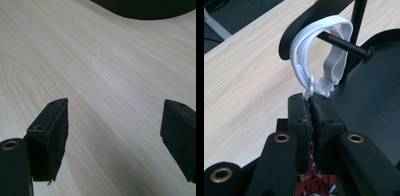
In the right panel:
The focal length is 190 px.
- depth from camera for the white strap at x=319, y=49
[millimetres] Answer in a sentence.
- The white strap at x=319, y=49 lies at roughly 357 millimetres from the camera.
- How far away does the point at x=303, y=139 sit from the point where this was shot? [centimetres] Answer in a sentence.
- The depth of the point at x=303, y=139 is 8.0 centimetres.
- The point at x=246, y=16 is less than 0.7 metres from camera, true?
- no
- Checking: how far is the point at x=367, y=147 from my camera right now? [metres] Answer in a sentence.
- The camera sees the point at x=367, y=147 at a depth of 0.067 metres.
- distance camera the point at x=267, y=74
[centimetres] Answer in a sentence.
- The camera is separated from the point at x=267, y=74 by 33.6 centimetres.
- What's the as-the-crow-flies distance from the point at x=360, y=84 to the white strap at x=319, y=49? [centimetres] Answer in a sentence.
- The straight-line distance between the point at x=360, y=84 and the white strap at x=319, y=49 is 10.6 centimetres.
